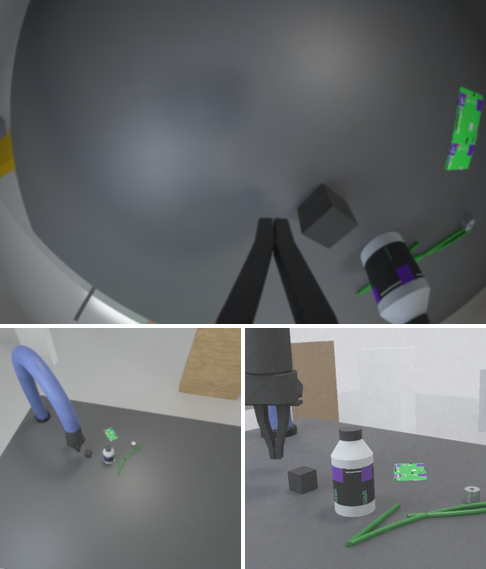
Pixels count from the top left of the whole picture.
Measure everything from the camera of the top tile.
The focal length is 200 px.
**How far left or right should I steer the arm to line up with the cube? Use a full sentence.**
Relative to the jaws, the side-to-side position of the cube is 3.8 cm to the right.

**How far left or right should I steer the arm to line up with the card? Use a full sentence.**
Relative to the jaws, the side-to-side position of the card is 19.6 cm to the right.

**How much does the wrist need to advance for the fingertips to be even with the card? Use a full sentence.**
The axial distance from the jaws to the card is 4.2 cm.

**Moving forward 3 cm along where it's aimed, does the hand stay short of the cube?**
no

